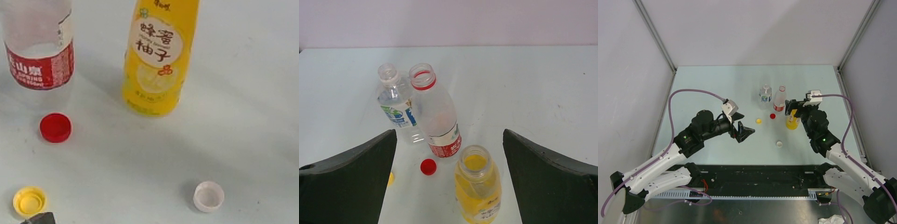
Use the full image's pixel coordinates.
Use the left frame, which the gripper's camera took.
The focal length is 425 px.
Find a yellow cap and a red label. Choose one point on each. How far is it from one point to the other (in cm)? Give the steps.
Yellow cap: at (30, 199), depth ≈ 41.2 cm
Red label: at (42, 71), depth ≈ 40.5 cm
Difference across the image ≈ 12.5 cm
Depth difference = 41.2 - 40.5 = 0.7 cm
Total distance = sqrt(difference across the image^2 + depth difference^2) = sqrt(12.5^2 + 0.7^2) = 12.5 cm
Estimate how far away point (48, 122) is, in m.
0.452
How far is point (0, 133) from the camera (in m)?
0.443
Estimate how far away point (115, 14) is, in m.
0.558
